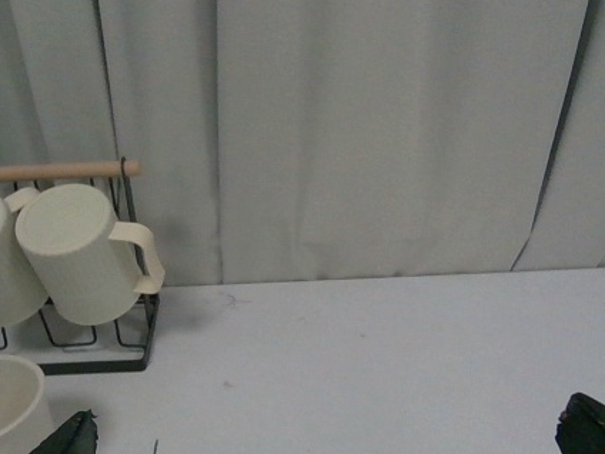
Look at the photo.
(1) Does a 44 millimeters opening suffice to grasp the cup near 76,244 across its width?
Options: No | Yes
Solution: No
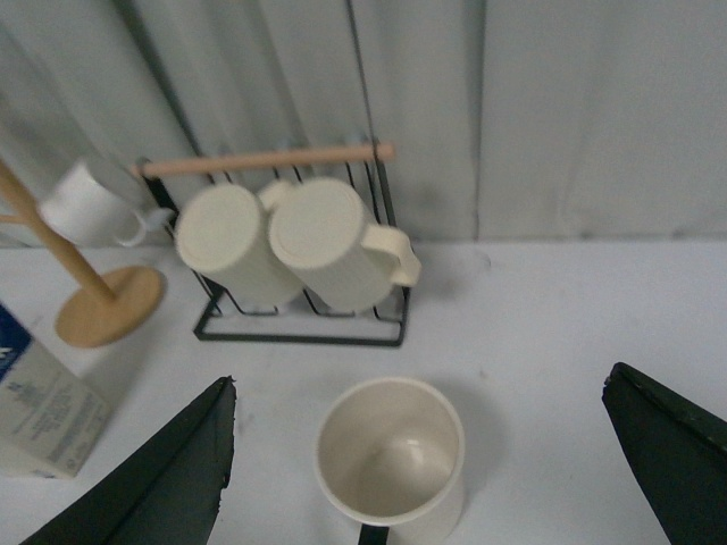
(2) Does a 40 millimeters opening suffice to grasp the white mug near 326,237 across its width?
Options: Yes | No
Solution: No
